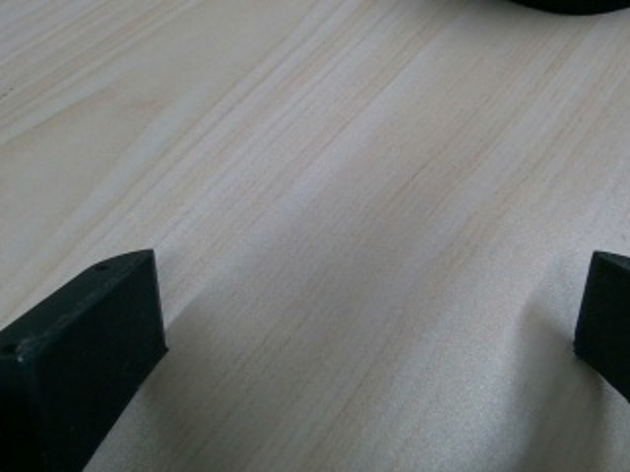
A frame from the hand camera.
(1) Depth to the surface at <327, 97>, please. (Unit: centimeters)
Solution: 13.2 cm
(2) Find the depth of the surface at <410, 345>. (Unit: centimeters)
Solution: 9.7 cm
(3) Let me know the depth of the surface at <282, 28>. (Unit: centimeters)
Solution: 14.7 cm
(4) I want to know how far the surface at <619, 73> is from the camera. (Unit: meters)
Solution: 0.133 m
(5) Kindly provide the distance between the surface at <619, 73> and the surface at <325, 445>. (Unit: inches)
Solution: 5.6 in
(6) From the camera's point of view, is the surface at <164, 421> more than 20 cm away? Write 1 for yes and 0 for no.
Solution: 0
